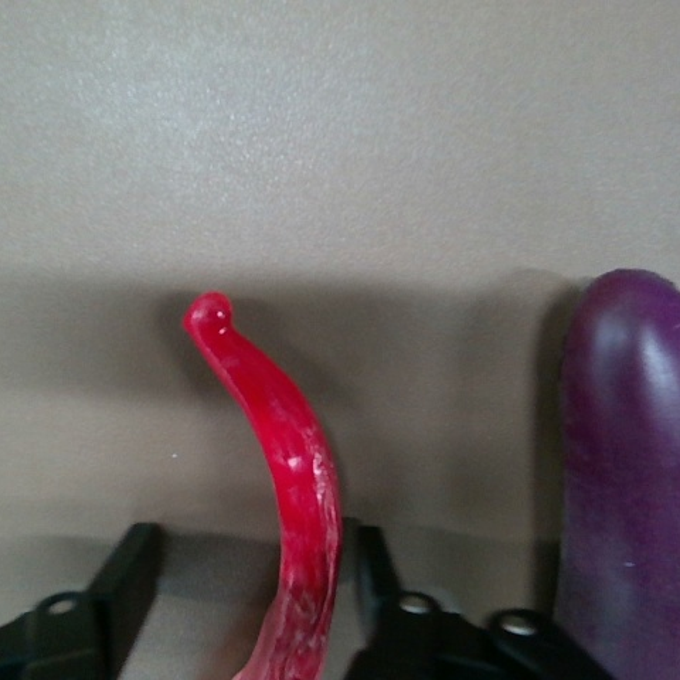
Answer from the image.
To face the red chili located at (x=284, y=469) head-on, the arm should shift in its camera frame up.
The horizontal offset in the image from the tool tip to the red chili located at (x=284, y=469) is 9 millimetres right.
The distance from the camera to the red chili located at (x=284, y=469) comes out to 128 millimetres.
